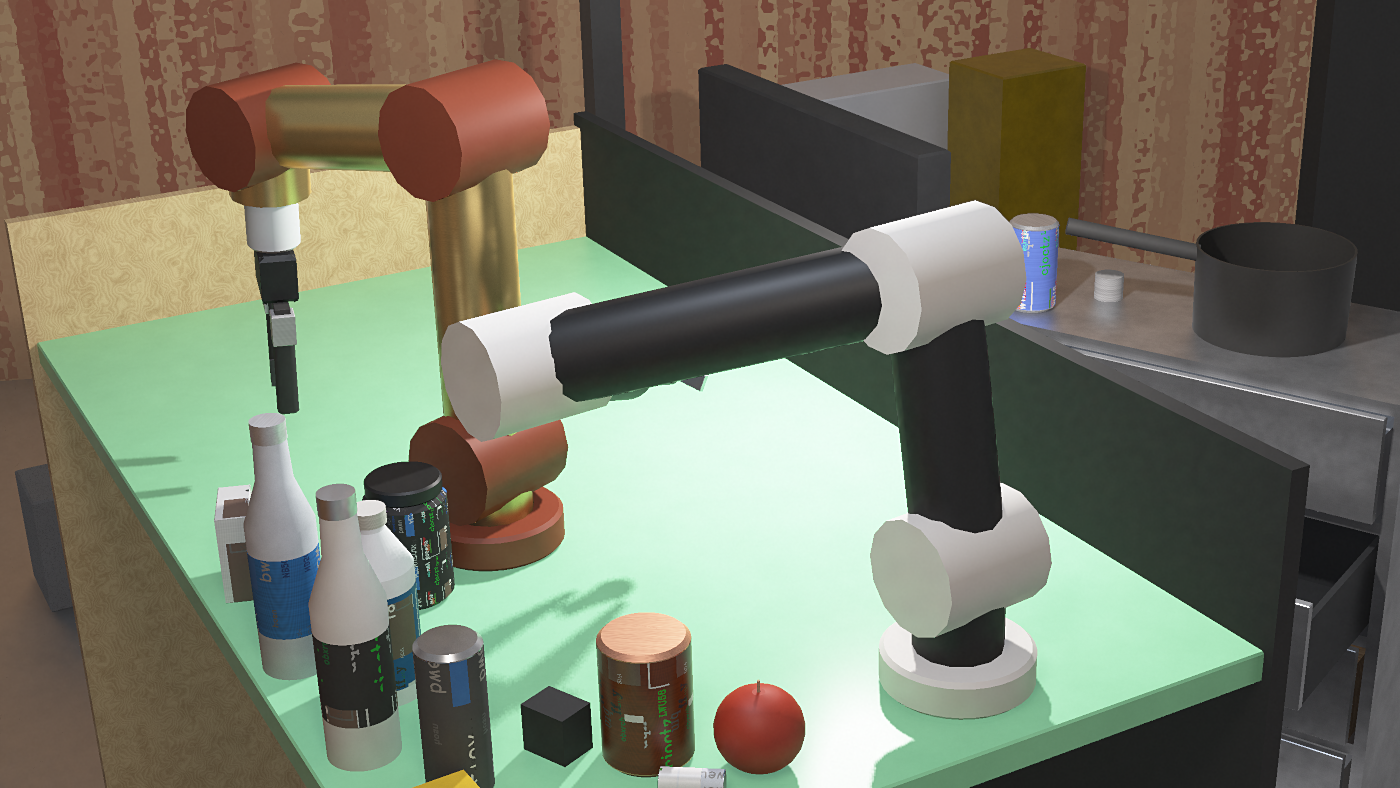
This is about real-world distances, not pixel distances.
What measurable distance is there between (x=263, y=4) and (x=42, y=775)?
1.989m

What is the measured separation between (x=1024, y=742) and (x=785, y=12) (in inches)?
127.87

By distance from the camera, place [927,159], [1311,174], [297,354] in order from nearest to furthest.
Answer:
1. [297,354]
2. [927,159]
3. [1311,174]

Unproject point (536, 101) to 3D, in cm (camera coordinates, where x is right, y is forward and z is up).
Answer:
(-14.6, 171.0, 26.1)

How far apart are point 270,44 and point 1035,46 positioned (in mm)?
1829

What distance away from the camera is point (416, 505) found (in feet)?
5.612

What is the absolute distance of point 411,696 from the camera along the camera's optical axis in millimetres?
1606

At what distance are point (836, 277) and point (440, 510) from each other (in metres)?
0.458

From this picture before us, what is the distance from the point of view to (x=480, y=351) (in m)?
1.519

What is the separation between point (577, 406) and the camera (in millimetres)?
1567

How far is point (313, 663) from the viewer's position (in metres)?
1.646

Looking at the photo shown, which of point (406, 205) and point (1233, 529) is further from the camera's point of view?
point (406, 205)

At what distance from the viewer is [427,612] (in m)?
1.747

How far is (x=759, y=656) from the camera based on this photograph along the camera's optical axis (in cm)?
165.9

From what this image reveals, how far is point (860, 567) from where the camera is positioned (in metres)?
1.803

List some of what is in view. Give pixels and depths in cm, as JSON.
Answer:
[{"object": "can", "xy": [645, 693], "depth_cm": 146.1}, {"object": "block", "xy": [556, 726], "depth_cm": 150.2}]

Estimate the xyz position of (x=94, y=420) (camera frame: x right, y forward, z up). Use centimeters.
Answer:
(-68.8, 217.6, -3.0)

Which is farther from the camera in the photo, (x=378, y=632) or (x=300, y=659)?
(x=300, y=659)
